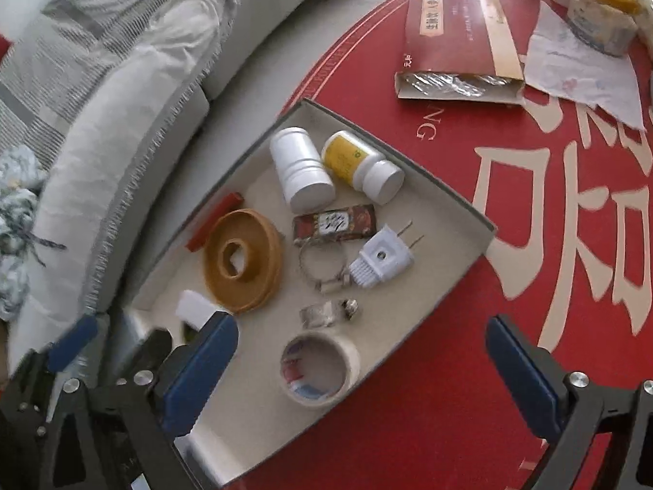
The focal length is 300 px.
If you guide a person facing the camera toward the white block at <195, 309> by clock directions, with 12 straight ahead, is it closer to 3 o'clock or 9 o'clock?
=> 3 o'clock.
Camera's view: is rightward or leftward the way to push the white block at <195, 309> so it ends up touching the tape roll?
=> Rightward.
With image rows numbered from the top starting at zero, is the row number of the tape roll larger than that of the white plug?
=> Yes.
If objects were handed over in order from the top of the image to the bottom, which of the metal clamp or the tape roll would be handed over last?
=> The tape roll.
